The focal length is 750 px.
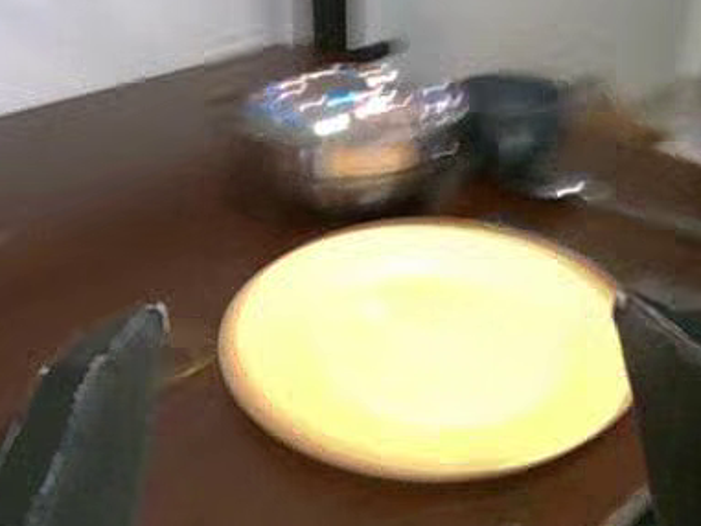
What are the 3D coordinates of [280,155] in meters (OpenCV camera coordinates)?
(-0.046, -0.070, 0.479)

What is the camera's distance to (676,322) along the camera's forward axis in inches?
3.85

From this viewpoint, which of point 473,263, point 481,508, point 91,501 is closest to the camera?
point 91,501

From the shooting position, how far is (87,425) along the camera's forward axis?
0.259ft

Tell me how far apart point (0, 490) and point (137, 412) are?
1.01 inches

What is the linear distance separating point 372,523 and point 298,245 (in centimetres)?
21.6

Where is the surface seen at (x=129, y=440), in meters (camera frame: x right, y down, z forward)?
(-0.027, 0.021, 0.090)

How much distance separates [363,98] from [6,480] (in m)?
0.502

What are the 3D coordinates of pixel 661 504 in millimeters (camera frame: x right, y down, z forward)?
(39, 30, 95)

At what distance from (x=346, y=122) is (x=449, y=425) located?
24.8 cm

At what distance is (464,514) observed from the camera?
29.7 centimetres

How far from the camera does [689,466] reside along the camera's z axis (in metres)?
0.088

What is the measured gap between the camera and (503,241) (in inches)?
17.34

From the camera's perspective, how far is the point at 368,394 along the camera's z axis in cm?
35.0

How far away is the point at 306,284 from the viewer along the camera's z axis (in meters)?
0.423

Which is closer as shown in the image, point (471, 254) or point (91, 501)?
point (91, 501)

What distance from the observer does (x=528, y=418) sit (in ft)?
1.077

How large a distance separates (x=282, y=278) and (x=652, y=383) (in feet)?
1.092

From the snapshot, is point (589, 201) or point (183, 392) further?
point (589, 201)

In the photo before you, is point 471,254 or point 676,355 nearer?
point 676,355

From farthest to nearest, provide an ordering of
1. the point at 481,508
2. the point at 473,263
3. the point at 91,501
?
1. the point at 473,263
2. the point at 481,508
3. the point at 91,501

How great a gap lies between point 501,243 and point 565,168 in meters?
0.148

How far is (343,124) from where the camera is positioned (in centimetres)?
49.8
